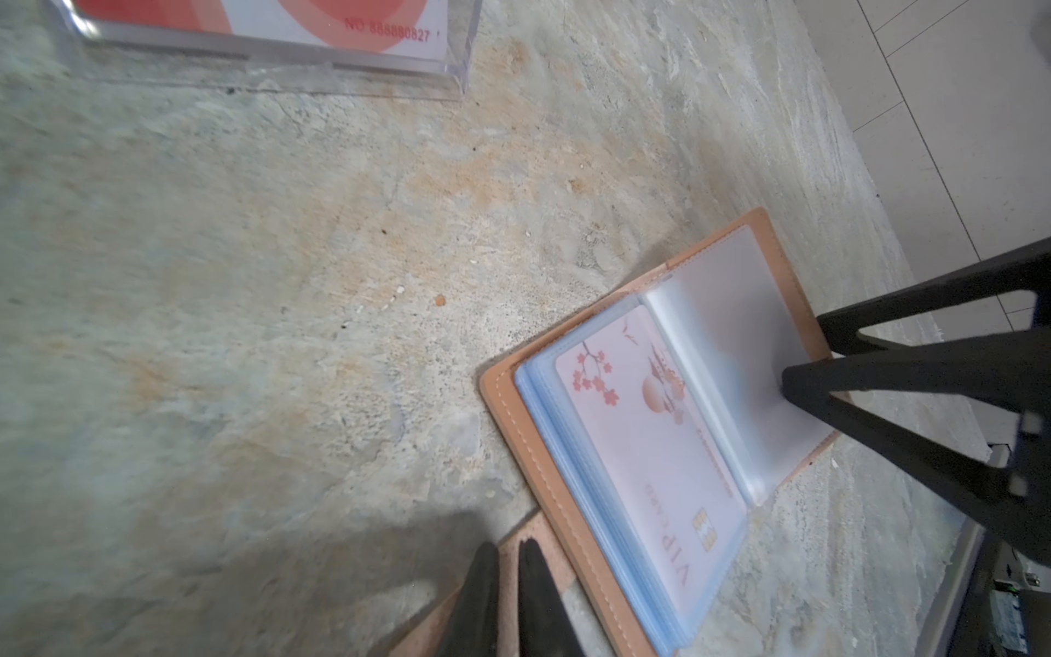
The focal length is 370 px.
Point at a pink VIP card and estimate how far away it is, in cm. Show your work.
Position in the image: (633, 402)
Endpoints: (598, 331), (715, 569)
Size in the image = √((715 - 598)² + (569 - 331)²) = 265 px
Real size ≈ 8.9 cm
Depth = focal length × real size / size in the image = 370 × 8.9 / 265 = 12.4 cm
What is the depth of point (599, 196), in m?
0.160
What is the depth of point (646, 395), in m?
0.134
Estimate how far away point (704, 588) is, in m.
0.124
